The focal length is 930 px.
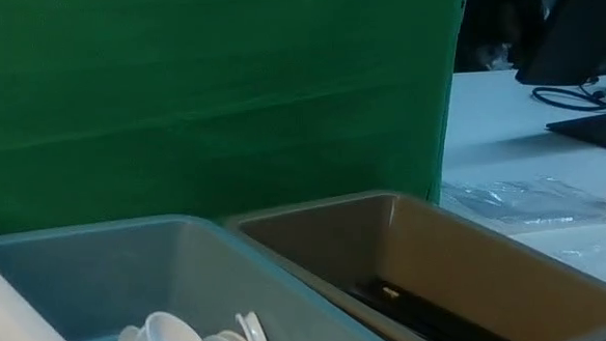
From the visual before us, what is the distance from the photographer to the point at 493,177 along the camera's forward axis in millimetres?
1356

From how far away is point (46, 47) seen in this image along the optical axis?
0.674 meters

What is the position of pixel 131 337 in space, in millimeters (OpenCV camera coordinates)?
(-130, 127, 702)

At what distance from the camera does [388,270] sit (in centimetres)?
92.8

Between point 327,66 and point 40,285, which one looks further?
point 327,66

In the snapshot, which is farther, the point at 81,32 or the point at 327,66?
the point at 327,66

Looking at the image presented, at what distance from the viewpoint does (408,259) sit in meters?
0.914

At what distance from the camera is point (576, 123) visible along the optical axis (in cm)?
168.9

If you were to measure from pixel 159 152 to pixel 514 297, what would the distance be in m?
0.337

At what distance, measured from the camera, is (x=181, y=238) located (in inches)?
30.51

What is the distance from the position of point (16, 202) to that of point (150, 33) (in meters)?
0.162

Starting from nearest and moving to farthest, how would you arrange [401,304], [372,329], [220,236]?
1. [372,329]
2. [220,236]
3. [401,304]

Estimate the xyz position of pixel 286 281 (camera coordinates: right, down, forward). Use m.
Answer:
(-0.012, 0.085, 0.708)

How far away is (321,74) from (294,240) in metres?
0.151

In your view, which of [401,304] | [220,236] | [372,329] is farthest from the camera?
[401,304]

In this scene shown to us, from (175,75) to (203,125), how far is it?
0.173ft

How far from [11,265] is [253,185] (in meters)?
0.228

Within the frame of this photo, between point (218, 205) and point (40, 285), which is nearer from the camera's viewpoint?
point (40, 285)

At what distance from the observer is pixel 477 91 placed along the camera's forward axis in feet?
6.230

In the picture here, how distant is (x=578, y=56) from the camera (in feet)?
5.131

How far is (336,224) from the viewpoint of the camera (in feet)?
2.884

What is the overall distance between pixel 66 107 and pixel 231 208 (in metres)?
0.184

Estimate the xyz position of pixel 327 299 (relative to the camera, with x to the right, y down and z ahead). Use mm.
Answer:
(19, 98, 705)
